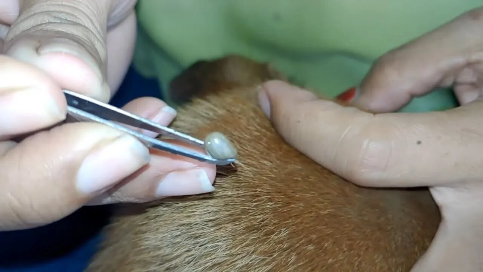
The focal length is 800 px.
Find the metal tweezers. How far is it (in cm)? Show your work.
Location: (124, 117)
Endpoints: (63, 93), (232, 163)
Size in the image = sqrt((232 - 63)^2 + (163 - 93)^2) = 183 px
Real size ≈ 4.3 cm
Distance = focal length * real size / size in the image = 800 * 4.3 / 183 = 18.8 cm
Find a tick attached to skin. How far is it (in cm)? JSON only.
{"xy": [220, 146], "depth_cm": 20.2}
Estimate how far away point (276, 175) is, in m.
0.227
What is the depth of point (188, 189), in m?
0.220
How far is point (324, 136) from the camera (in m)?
0.228
